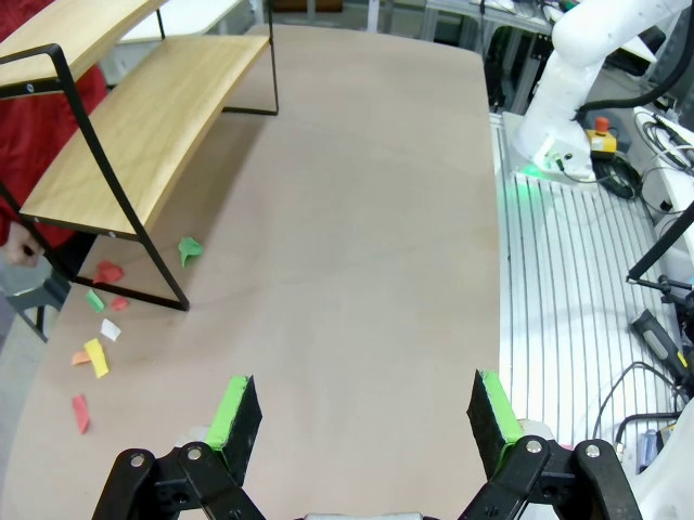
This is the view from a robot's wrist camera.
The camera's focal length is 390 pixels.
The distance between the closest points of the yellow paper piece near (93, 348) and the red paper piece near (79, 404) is 1.3 inches.
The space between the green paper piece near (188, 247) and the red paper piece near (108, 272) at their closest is 3.6 inches.
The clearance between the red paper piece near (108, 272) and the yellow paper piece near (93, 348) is 3.5 inches.
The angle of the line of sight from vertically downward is 33°.
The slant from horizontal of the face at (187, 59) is 0°.
